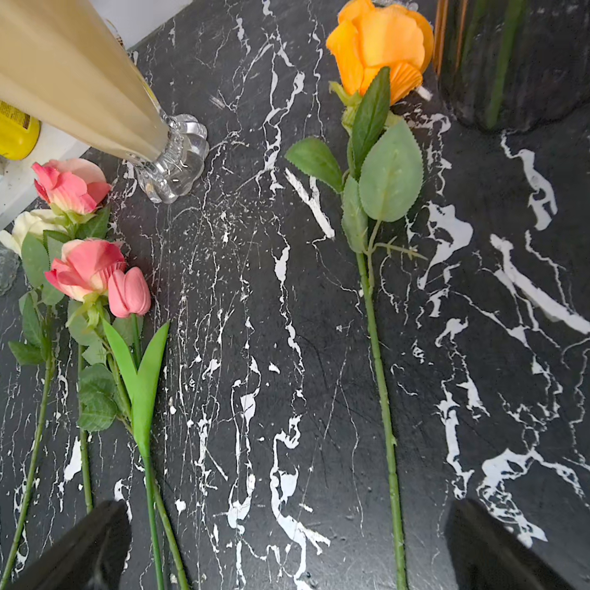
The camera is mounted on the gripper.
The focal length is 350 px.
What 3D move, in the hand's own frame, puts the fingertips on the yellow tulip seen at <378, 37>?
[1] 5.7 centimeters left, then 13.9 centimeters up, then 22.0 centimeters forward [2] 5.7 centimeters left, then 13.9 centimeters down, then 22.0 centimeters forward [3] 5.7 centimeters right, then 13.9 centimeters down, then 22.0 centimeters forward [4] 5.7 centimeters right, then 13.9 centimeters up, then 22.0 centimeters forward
4
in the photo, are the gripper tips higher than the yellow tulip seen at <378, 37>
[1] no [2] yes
1
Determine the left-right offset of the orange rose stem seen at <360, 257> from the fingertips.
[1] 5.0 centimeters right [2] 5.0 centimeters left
1
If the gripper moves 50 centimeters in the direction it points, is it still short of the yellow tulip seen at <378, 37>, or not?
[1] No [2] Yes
1
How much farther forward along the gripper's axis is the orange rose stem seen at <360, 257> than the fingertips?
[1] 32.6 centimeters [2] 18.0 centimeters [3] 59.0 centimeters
2
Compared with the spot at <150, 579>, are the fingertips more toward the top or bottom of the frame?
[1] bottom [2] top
2
